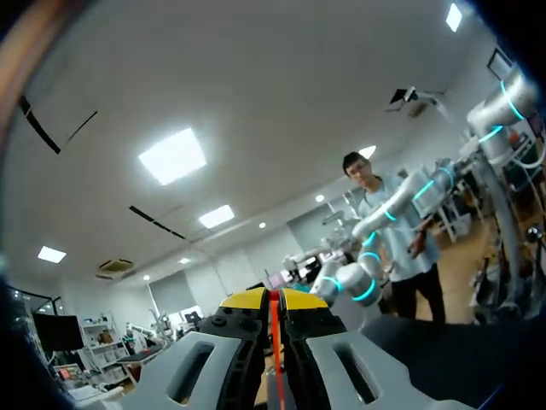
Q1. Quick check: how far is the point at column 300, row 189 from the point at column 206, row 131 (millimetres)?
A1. Estimated: 2884 millimetres.

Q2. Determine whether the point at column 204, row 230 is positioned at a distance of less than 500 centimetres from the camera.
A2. Yes

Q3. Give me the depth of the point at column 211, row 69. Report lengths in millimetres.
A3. That's 990 millimetres.

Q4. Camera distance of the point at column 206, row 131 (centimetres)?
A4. I'd estimate 156.9 centimetres.

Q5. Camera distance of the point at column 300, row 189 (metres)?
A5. Looks like 4.159 metres.

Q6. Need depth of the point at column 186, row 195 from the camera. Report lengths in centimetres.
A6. 227.0 centimetres, roughly.

